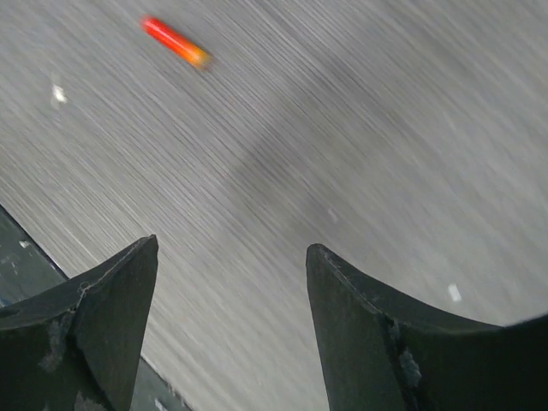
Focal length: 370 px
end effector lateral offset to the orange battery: left by 4.6 cm
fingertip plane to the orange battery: 13.8 cm
